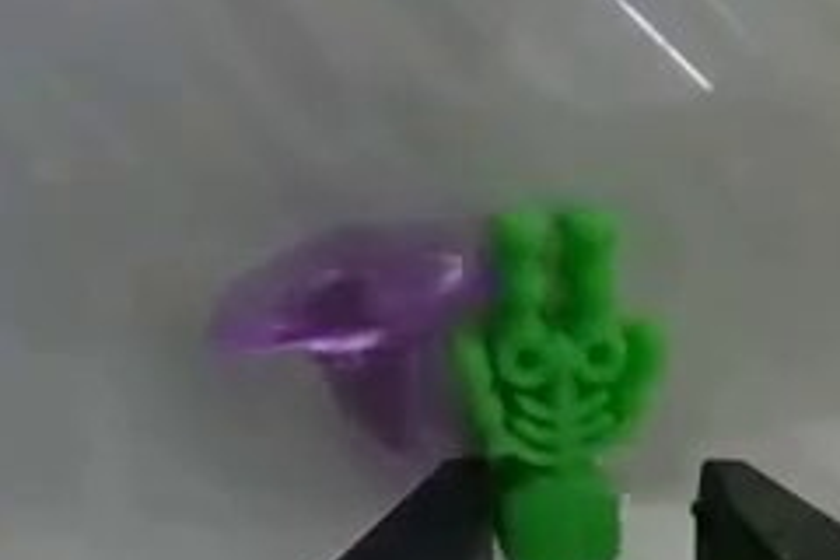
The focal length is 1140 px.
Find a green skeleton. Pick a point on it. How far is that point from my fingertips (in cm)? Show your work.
Where the fingertips would meet: at (623, 522), depth ≈ 10.9 cm
Green skeleton: at (561, 362), depth ≈ 9.7 cm
Forward = object depth - fingertip depth = 9.7 - 10.9 = -1.2 cm
Right of the fingertips ≈ -0.6 cm
Down from the fingertips ≈ -1.6 cm
Straight-line distance = √(forward² + right² + down²) = √((-1.2)² + (-0.6)² + (-1.6)²) = 2.1 cm
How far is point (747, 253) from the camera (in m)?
0.11
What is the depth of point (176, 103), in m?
0.10
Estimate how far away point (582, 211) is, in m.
0.10
